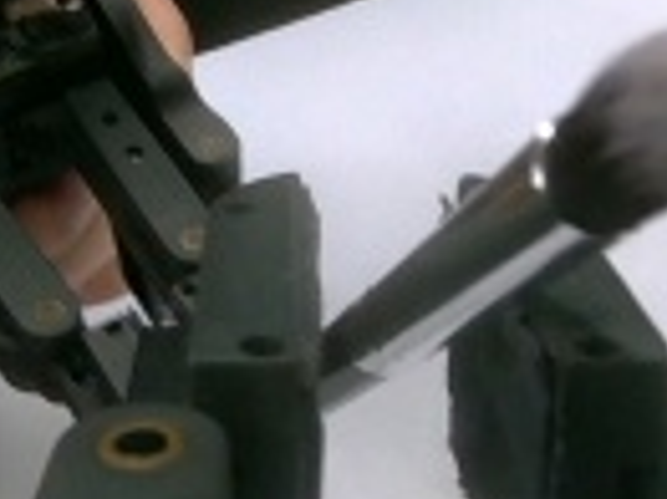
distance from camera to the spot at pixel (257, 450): 7 centimeters
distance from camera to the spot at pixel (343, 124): 43 centimeters
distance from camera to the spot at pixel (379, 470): 28 centimeters
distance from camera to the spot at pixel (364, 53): 48 centimeters
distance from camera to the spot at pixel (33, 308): 18 centimeters
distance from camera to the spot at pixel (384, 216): 37 centimeters
